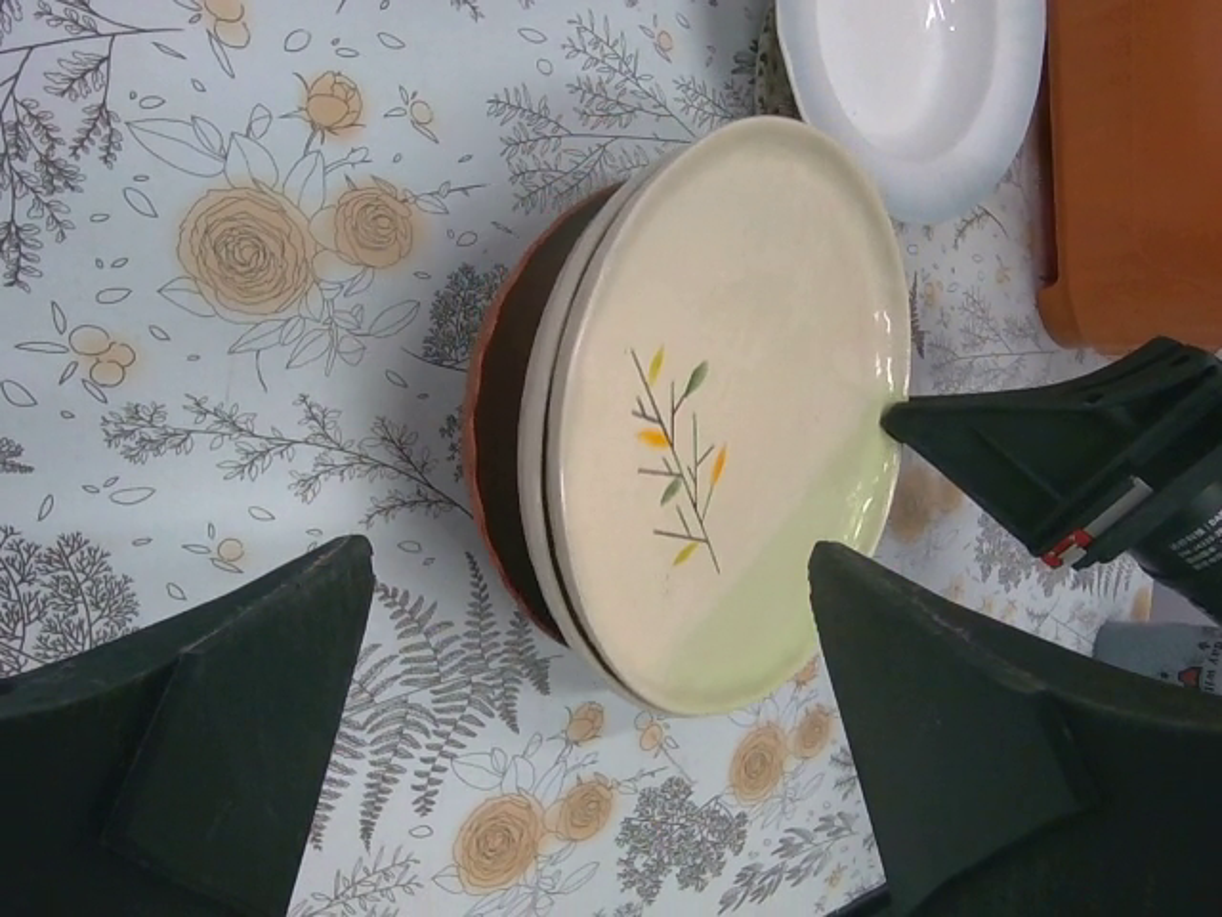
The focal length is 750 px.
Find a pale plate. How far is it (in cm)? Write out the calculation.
Location: (745, 297)
Endpoints: (690, 713), (760, 119)
Size in the image = √((760 - 690)² + (713 - 119)²) = 598 px
Actual size ≈ 20.1 cm
Distance = focal length × actual size / size in the image = 750 × 20.1 / 598 = 25.2 cm
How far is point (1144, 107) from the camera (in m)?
0.409
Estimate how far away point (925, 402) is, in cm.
33.6
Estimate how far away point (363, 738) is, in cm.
26.4
